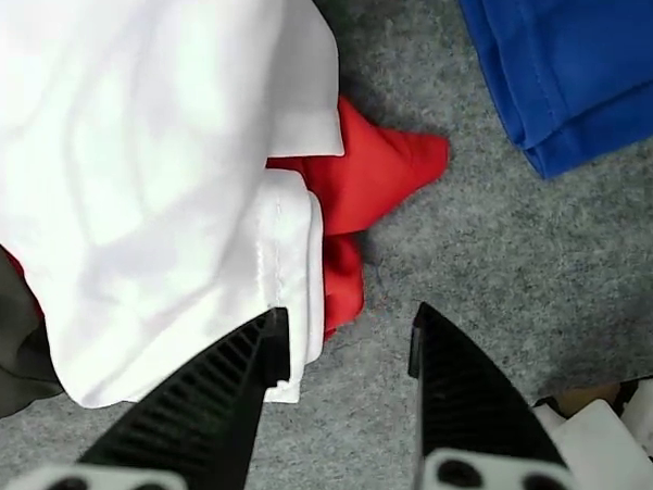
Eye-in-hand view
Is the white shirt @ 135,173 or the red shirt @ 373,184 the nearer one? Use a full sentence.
Of the white shirt @ 135,173 and the red shirt @ 373,184, the camera is closer to the white shirt.
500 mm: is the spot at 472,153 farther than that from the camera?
No
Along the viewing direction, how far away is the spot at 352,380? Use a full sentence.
From the lens, the spot at 352,380 is about 255 mm away.
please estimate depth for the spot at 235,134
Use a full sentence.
Seen from the camera, the spot at 235,134 lies at a depth of 139 mm.
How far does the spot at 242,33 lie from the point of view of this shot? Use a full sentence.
In camera coordinates, the spot at 242,33 has a depth of 128 mm.
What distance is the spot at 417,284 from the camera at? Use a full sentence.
The z-distance from the camera to the spot at 417,284 is 232 mm.
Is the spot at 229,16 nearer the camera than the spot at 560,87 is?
Yes
